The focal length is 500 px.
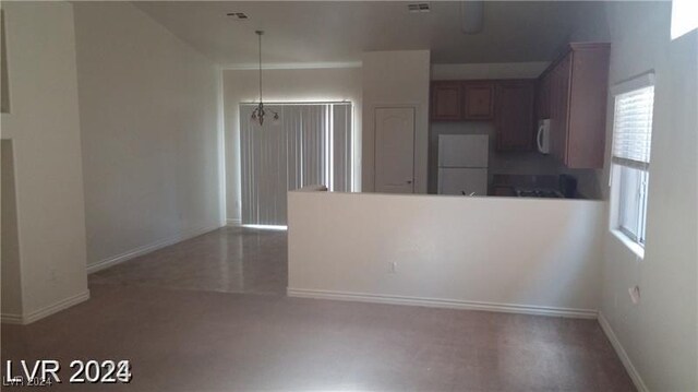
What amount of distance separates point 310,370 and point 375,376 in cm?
42

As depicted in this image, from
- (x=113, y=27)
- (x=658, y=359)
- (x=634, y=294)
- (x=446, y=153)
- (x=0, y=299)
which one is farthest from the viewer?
(x=446, y=153)

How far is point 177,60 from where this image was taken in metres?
7.12

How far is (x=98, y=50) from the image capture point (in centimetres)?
561

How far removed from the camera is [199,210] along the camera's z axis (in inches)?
311

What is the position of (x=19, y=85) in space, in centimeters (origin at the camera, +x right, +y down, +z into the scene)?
(-249, -83, 380)

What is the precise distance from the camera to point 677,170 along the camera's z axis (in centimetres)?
242

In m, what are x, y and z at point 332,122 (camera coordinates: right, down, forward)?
(-0.27, -1.15, 7.93)

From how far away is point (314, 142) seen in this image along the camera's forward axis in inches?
317

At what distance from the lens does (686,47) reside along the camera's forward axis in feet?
7.72

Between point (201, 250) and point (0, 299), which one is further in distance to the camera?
point (201, 250)

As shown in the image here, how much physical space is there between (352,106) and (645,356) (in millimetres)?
5740

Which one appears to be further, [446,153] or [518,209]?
[446,153]

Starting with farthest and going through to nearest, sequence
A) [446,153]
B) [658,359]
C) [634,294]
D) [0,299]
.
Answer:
[446,153] > [0,299] > [634,294] > [658,359]

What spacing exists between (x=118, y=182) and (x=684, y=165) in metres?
5.69

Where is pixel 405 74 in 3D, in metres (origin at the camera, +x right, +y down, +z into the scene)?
(0.76, -1.64, 6.84)

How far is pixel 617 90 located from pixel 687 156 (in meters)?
1.42

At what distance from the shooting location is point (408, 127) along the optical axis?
22.6ft

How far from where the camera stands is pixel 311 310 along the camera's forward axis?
4316mm

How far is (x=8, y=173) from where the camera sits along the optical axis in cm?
382

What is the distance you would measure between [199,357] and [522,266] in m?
2.64

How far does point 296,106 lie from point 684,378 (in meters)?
6.65
